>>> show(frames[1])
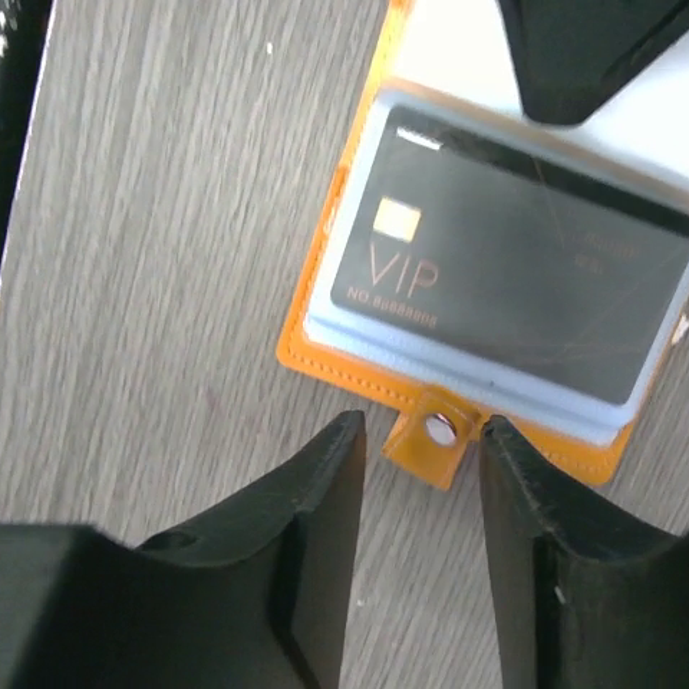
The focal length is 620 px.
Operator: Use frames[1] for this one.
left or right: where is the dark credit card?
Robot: right
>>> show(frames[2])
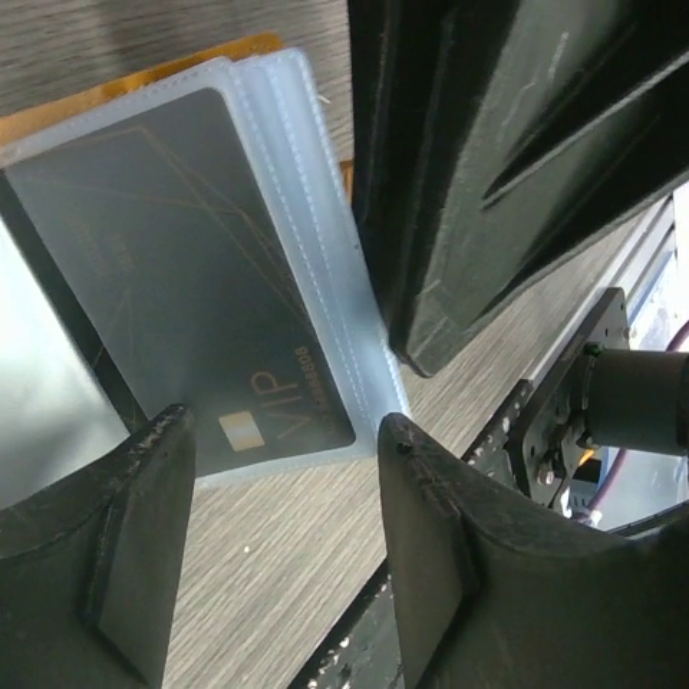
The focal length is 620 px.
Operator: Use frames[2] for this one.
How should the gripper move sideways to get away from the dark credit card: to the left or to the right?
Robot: right
